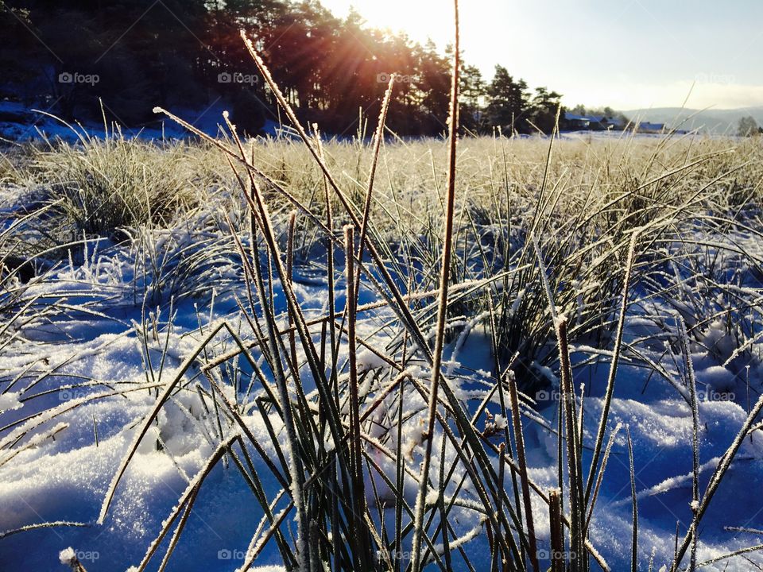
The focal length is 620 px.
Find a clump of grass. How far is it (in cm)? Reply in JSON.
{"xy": [116, 180], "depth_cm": 231.8}
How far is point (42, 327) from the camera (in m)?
1.563
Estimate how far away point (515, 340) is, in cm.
138.6
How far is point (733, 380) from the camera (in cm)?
143.0
